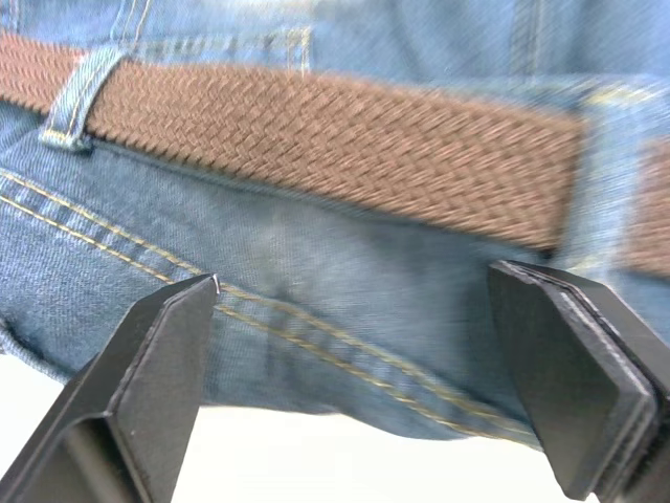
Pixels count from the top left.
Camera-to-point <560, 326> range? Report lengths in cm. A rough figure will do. 7 cm
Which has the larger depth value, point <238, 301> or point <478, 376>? point <238, 301>
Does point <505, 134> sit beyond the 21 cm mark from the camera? no
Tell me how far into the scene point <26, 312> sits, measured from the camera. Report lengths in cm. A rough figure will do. 12 cm
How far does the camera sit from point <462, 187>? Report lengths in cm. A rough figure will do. 10 cm
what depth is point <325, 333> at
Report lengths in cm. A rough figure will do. 11 cm
